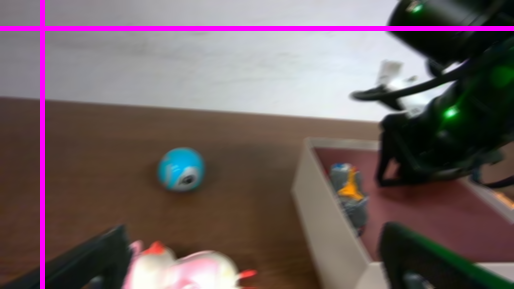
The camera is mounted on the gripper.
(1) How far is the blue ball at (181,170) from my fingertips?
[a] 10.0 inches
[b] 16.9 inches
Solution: [a] 10.0 inches
